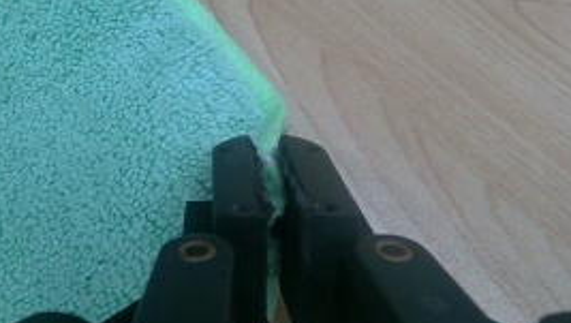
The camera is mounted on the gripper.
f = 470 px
More than 5.2 cm between the camera and the spot at pixel x=157, y=163? (Y/N) Answer: Y
Not the pixel distance, the real one: how far is the spot at pixel x=499, y=16 from the spot at pixel x=430, y=78? A rough figure will do. Answer: 3 cm
As seen in the photo, which lies farther from the camera: the spot at pixel x=97, y=150 or the spot at pixel x=499, y=16? Answer: the spot at pixel x=499, y=16
How far away from the viewer does the spot at pixel x=394, y=99 sit? A rough figure will do. Answer: 13 cm
Give me the range from the camera to the spot at pixel x=430, y=78. A rough figure will do. Answer: 13 cm
From the camera, how far is the spot at pixel x=439, y=240? A rough figure will do. Answer: 11 cm
